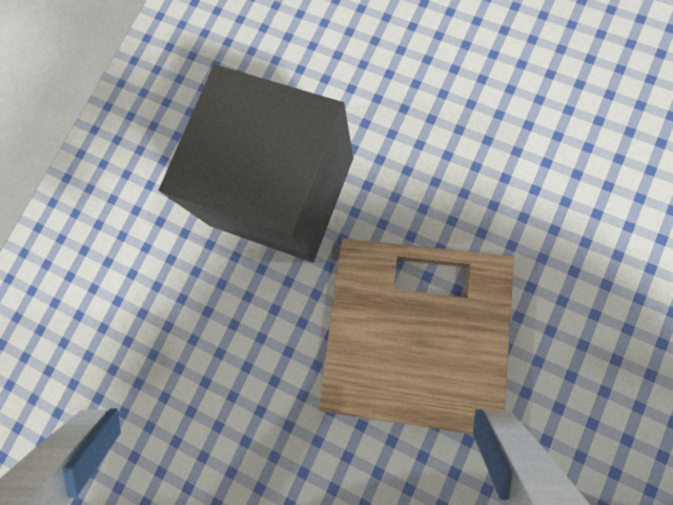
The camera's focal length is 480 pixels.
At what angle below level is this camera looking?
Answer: 77 deg
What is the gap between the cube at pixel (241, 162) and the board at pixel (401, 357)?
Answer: 0.9 cm
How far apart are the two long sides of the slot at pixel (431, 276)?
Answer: 1.4 cm
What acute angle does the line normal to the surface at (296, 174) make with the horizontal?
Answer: 90 deg
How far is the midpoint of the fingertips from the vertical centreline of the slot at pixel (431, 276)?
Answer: 6.0 cm
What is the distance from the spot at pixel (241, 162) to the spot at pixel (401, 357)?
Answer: 9.6 cm
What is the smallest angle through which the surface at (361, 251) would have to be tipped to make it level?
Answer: 0 deg
